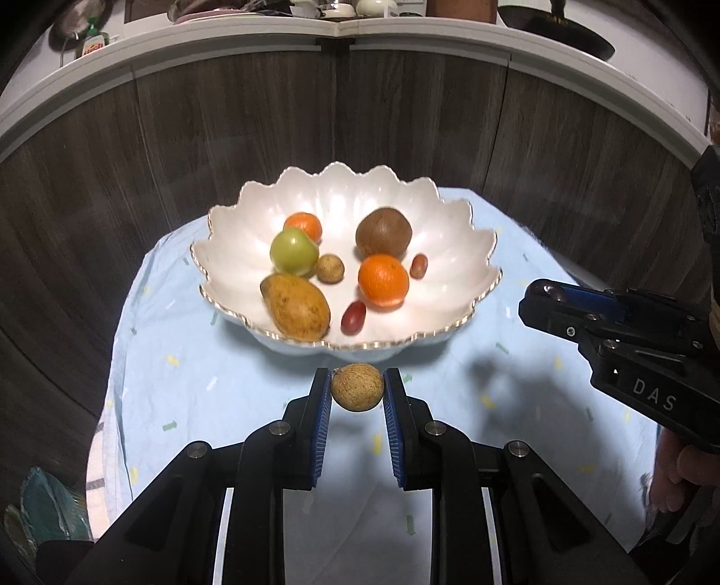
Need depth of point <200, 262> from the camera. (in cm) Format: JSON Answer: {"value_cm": 20.2}
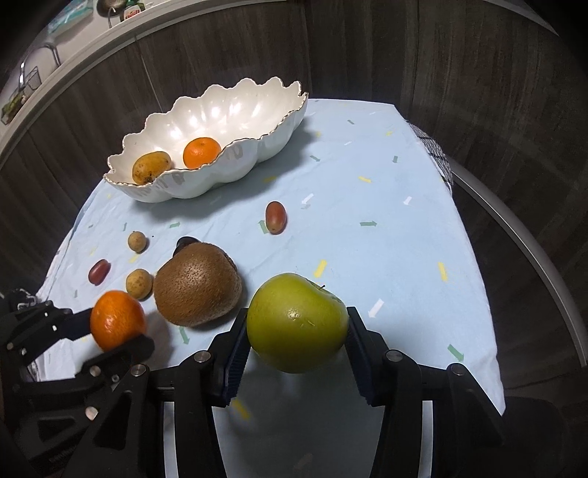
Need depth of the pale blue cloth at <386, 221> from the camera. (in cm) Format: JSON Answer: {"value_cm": 18.0}
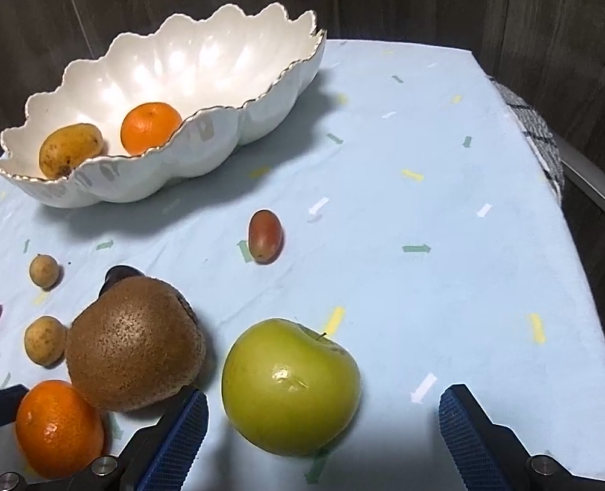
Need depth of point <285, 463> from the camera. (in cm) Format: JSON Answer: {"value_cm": 12.4}
